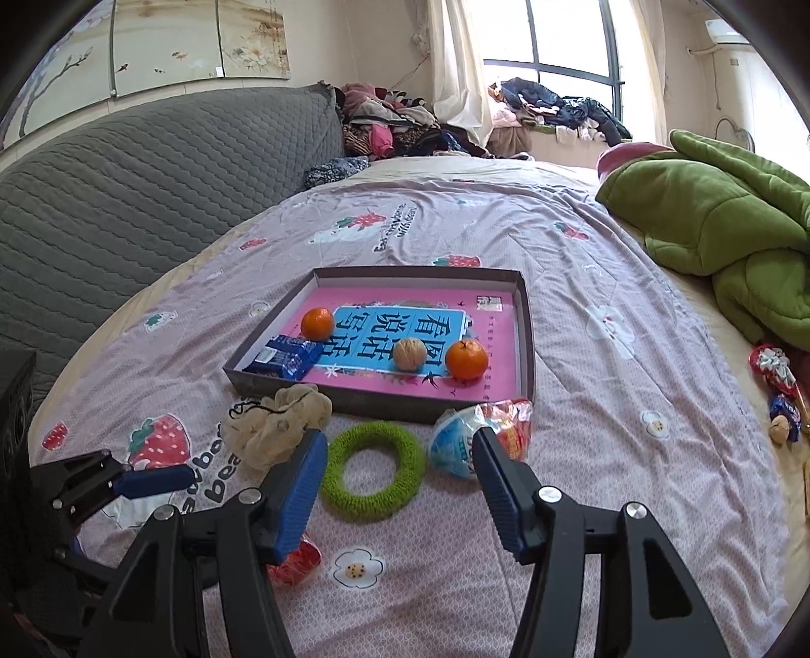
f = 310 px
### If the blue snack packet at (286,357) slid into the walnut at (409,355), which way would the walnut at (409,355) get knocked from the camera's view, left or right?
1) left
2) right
2

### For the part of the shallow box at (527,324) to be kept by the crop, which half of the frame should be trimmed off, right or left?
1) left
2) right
1

